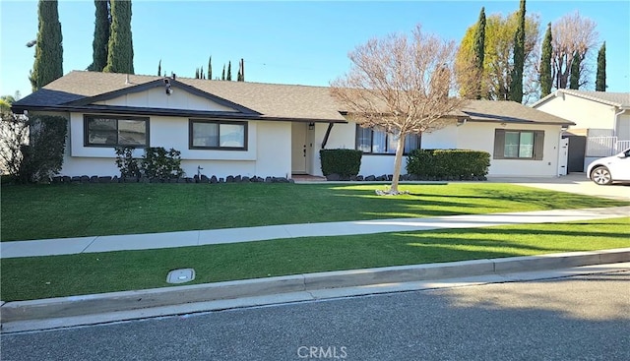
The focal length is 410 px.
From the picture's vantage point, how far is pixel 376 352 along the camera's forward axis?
11.8 feet

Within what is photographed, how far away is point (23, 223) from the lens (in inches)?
325

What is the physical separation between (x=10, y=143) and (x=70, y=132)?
207cm

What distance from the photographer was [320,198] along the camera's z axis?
38.7 feet

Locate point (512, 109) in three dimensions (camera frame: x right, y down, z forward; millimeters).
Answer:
(10689, -3839, 21969)

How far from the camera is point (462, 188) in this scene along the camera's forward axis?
1460 cm

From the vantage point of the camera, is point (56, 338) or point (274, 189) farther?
point (274, 189)

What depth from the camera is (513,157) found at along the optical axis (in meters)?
20.7

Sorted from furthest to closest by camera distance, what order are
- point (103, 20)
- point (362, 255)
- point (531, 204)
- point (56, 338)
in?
1. point (103, 20)
2. point (531, 204)
3. point (362, 255)
4. point (56, 338)

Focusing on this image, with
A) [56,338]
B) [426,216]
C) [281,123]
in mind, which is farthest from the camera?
[281,123]

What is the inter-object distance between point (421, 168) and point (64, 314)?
1508cm

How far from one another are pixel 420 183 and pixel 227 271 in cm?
1187

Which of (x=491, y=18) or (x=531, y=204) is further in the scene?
(x=491, y=18)

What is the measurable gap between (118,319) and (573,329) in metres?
4.78

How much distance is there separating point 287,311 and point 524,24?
36.4m

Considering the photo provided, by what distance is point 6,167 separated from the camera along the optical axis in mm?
11820

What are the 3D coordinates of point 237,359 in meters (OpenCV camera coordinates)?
(-0.67, 1.54, 3.50)

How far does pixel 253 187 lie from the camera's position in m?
13.5

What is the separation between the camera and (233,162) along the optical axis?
15273 mm

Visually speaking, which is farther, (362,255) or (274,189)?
(274,189)

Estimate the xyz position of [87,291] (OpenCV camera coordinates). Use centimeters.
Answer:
(-275, 134, 489)

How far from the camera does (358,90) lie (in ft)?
42.6

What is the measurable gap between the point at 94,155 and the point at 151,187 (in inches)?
113
